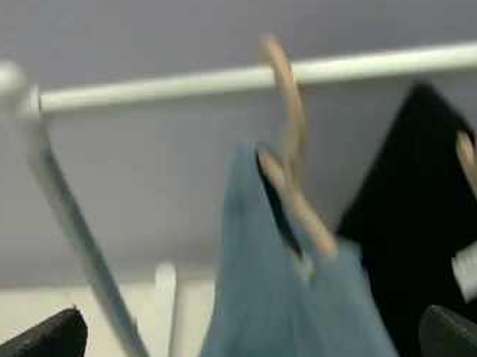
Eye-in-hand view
the white tag located at (476,273) separation from fingertips (centimetres): 33
